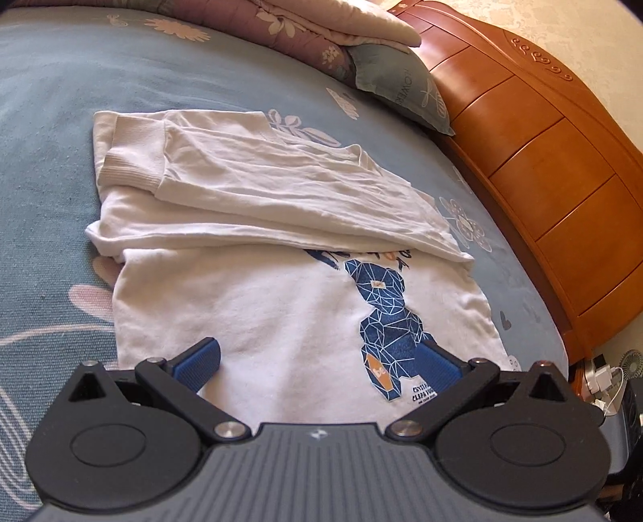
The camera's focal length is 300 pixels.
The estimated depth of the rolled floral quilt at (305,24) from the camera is 24.3 inches.
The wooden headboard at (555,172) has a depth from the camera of 26.0 inches.
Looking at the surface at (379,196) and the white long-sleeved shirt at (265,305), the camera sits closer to the white long-sleeved shirt at (265,305).
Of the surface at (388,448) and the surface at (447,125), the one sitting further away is the surface at (447,125).
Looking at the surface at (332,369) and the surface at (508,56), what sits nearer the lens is the surface at (332,369).
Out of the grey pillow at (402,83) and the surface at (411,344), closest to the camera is the surface at (411,344).
